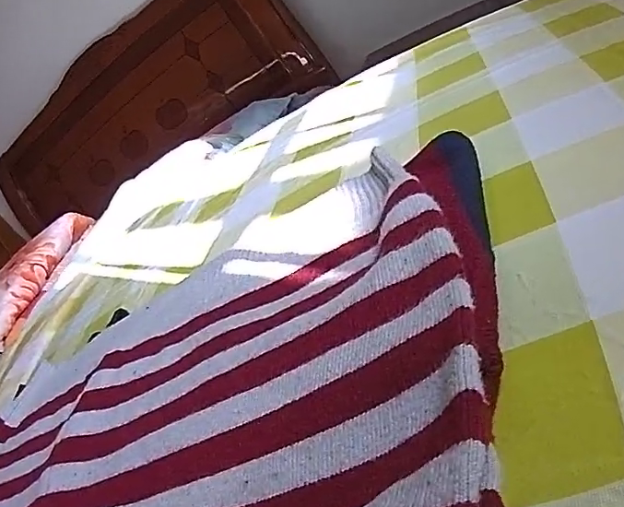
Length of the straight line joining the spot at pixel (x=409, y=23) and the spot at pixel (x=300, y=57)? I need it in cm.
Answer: 36 cm
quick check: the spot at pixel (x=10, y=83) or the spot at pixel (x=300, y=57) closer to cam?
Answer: The spot at pixel (x=300, y=57)
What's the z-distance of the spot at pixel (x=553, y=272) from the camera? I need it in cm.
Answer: 19 cm
